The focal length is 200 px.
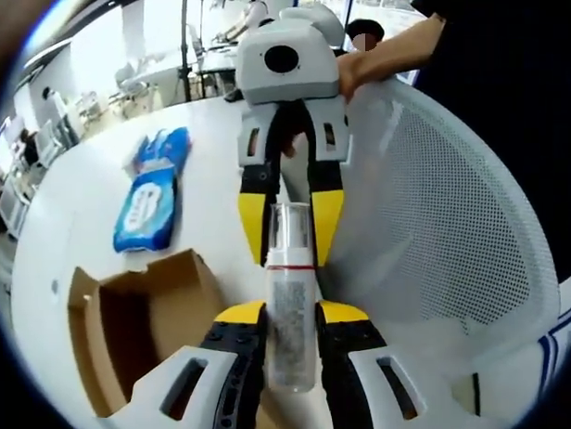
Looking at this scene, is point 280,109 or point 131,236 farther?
point 131,236

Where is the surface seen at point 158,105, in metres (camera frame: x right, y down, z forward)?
(-1.797, -1.527, 2.019)

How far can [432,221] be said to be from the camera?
0.168m

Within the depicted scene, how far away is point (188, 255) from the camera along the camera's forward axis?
0.195 metres

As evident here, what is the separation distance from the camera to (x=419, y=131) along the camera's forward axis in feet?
0.578

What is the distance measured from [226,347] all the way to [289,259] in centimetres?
6.1

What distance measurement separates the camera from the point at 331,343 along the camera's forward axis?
0.217 feet

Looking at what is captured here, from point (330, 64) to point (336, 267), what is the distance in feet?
0.861

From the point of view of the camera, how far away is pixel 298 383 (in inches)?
3.33

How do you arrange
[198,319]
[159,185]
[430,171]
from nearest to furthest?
[430,171] → [198,319] → [159,185]

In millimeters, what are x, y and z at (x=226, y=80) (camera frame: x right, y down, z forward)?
(-644, -1430, 1677)

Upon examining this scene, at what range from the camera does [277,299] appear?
0.103 metres

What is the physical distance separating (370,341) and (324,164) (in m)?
0.105

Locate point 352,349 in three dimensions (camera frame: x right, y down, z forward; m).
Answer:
(0.025, 0.052, 0.060)

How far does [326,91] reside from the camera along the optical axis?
0.126 m

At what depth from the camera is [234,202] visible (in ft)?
1.137

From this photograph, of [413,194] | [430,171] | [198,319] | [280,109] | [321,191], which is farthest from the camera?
[198,319]

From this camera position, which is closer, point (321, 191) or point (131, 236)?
point (321, 191)

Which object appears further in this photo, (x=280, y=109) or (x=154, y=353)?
(x=154, y=353)

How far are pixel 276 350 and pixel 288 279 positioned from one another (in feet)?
0.145

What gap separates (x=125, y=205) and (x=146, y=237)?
0.361 ft

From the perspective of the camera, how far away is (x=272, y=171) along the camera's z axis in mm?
139

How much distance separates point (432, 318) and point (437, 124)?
216 millimetres
